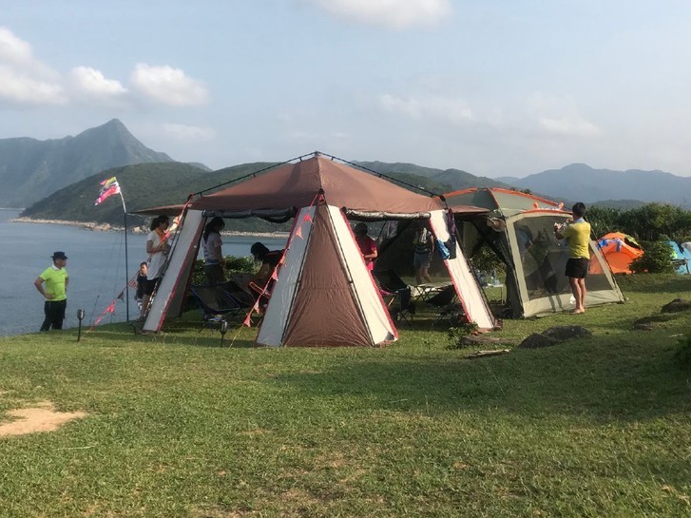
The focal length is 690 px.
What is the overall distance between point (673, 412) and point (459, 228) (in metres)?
8.96

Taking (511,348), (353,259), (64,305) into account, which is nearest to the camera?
(511,348)

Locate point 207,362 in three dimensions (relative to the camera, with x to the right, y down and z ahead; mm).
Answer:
(-1753, 1311, 8840)

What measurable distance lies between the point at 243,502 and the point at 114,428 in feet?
6.58

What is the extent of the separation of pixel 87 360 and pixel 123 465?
14.3 feet

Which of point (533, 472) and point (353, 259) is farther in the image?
point (353, 259)

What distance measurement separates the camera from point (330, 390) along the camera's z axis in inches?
275

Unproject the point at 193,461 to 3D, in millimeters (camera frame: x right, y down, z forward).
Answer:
(-1062, 1406, 4887)

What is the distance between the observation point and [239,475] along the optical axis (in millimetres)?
4625

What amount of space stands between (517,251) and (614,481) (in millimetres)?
8994

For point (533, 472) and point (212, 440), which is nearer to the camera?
point (533, 472)

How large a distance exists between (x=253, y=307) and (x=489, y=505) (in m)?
7.11

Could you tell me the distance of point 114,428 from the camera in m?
5.71

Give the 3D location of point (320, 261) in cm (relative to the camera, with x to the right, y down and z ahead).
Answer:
(-38, 4, 1051)

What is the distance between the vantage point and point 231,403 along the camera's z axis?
256 inches

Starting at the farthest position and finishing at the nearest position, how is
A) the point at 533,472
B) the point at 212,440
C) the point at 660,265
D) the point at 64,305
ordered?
the point at 660,265 → the point at 64,305 → the point at 212,440 → the point at 533,472

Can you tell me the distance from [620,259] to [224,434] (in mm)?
15570

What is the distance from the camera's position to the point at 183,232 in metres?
12.1

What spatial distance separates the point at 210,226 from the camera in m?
12.5

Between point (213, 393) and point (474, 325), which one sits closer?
point (213, 393)

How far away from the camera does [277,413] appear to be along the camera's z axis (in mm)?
6105

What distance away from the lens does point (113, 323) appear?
44.5 ft

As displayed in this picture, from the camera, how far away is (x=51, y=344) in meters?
10.6
